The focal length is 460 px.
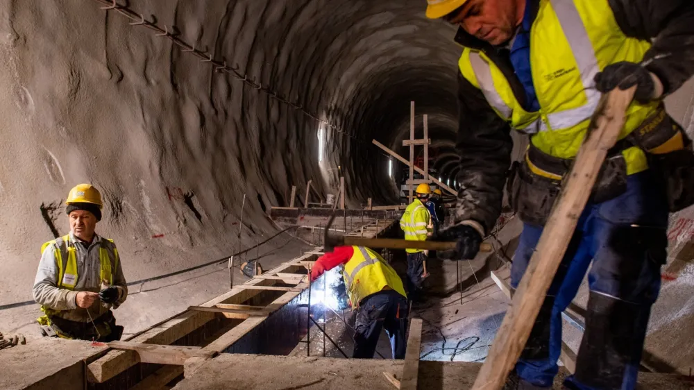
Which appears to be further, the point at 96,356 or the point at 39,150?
the point at 39,150

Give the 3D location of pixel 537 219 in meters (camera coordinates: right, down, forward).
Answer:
(0.87, 0.11, 2.10)

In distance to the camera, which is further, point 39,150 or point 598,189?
point 39,150

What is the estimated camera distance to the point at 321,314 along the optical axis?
6594 mm

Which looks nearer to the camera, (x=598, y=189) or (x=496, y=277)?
(x=598, y=189)

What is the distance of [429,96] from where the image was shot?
1917 cm

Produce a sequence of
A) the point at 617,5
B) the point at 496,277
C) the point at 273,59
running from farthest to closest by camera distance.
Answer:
the point at 273,59
the point at 496,277
the point at 617,5

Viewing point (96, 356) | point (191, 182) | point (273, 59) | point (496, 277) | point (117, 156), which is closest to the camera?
point (96, 356)

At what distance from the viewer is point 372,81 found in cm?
1636

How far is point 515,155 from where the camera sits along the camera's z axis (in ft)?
39.7

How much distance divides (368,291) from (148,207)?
12.0 ft

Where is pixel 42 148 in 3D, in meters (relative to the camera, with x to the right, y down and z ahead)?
(-3.60, -0.55, 5.42)

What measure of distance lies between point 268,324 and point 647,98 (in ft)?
11.7

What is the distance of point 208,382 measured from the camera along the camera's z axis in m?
2.47

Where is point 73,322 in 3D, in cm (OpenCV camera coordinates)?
(-209, 97, 349)

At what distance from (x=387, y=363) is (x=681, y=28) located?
7.01 ft

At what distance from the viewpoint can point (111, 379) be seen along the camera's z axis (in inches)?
119

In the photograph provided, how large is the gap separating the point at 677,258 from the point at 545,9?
3.13 meters

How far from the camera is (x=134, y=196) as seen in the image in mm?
6539

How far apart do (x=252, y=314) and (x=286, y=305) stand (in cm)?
60

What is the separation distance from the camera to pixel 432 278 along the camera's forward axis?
33.1 ft

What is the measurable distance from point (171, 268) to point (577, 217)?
5.74 meters

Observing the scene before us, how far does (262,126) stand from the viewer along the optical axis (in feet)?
35.3
